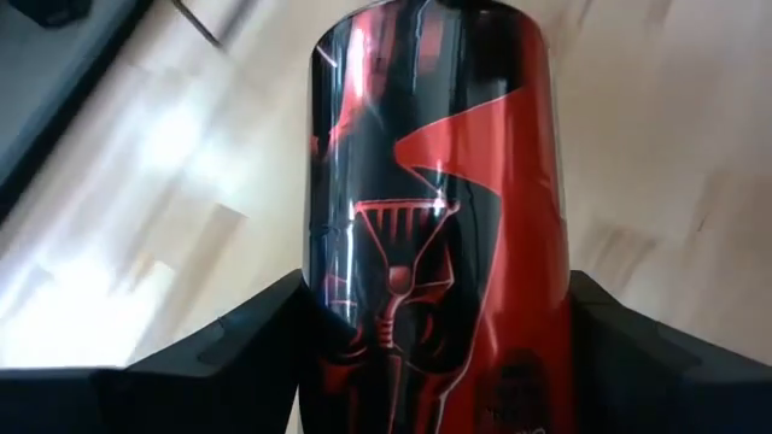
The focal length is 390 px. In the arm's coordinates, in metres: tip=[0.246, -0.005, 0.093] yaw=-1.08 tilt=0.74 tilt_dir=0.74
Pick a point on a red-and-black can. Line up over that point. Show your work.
Red-and-black can: pixel (434, 158)
Where the gripper would land: (425, 288)
Offset right in the image ≈ 0.008 m
Offset up in the image ≈ 0.016 m
Image right, in the arm's axes = (cos(yaw), sin(yaw)) = (cos(-1.08), sin(-1.08)) = (0.471, -0.882)
Image up, in the arm's axes = (-sin(yaw), cos(yaw)) = (0.882, 0.471)
Move = offset right × image right + offset up × image up = 0.008 × (0.471, -0.882) + 0.016 × (0.882, 0.471) = (0.018, 0.000) m
New position = tip + move = (0.246, -0.005) + (0.018, 0.000) = (0.264, -0.005) m
Length of the move = √(0.018² + 0.000²) = 0.018 m
Already lined up (within 0.02 m)? 0.018 < 0.02, so yes
